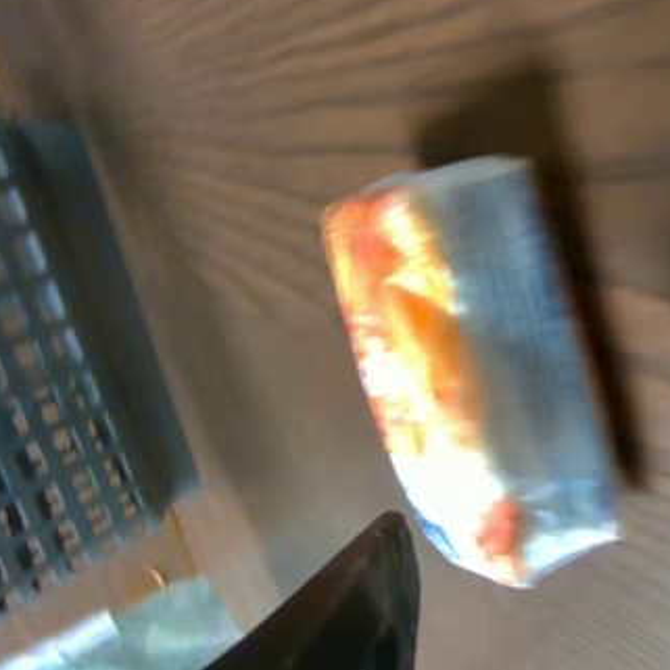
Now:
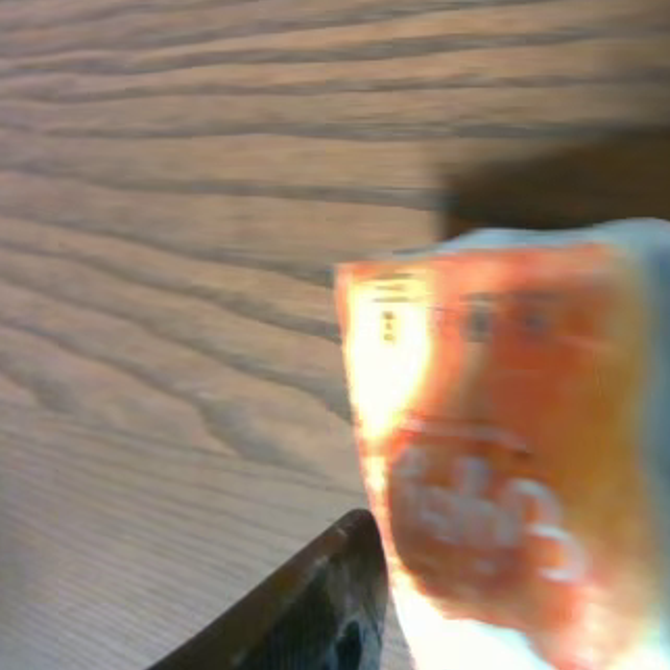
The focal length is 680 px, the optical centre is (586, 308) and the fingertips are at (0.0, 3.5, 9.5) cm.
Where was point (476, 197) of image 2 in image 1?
[431, 142]
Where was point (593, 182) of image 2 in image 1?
[488, 125]
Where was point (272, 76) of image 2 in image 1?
[317, 63]
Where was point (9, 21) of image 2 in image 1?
[198, 40]
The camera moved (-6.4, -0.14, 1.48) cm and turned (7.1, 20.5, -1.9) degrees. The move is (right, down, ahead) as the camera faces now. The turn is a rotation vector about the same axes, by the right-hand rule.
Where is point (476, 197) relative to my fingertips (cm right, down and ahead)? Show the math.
In image 1: (431, 142)
Lens distortion: small
Corrected for the turn = (431, 142) rotated by (-7.1, -20.5, 1.9) degrees = (152, 200)
Parallax in x = 152 − 476 = -324 px
Pixels from centre = 152 − 586 = -434 px
Depth = (focal length × move right − pixels from centre × move ahead) ÷ parallax = (680 × (-6.4) − (-434) × 1.48) ÷ (-324) = (-4352 − (-642.32)) ÷ (-324) = -3709.68 ÷ (-324) = 11.4 cm
Right of the camera = (x − centre x) × depth ÷ focal length = (476 − 586) × 11.4 ÷ 680 = -1.8 cm
Down from the camera = (y − centre y) × depth ÷ focal length = (197 − 308) × 11.4 ÷ 680 = -1.9 cm
Offset = (right, down, depth) − fingertips = (-1.8, -1.9, 11.4) − (0.0, 3.5, 9.5) = (-1.8, -5.4, 1.9) cm
Would closing now pinch that exact spot? no
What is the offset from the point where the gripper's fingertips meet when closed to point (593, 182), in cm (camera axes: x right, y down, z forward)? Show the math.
In image 1: (488, 125)
Lens distortion: small
Corrected for the turn = (488, 125) rotated by (-7.1, -20.5, 1.9) degrees = (226, 189)
Parallax in x = 226 − 593 = -367 px
Pixels from centre = 226 − 586 = -360 px
Depth = (focal length × move right − pixels from centre × move ahead) ÷ parallax = (680 × (-6.4) − (-360) × 1.48) ÷ (-367) = (-4352 − (-532.8)) ÷ (-367) = -3819.2 ÷ (-367) = 10.4 cm
Right of the camera = (x − centre x) × depth ÷ focal length = (593 − 586) × 10.4 ÷ 680 = 0.1 cm
Down from the camera = (y − centre y) × depth ÷ focal length = (182 − 308) × 10.4 ÷ 680 = -1.9 cm
Offset = (right, down, depth) − fingertips = (0.1, -1.9, 10.4) − (0.0, 3.5, 9.5) = (0.1, -5.4, 0.9) cm
Would closing now pinch that exact spot? no
